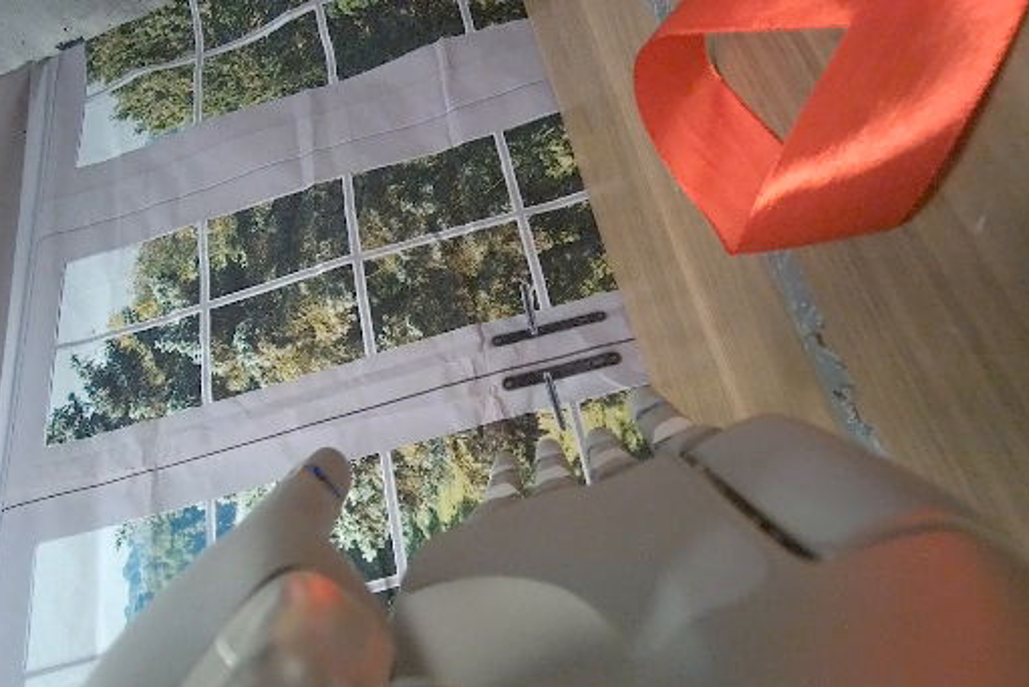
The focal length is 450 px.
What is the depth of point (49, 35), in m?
0.767
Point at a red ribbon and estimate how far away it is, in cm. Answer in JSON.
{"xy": [830, 184], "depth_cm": 13.7}
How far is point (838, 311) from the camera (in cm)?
17.3
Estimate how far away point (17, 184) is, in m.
0.666
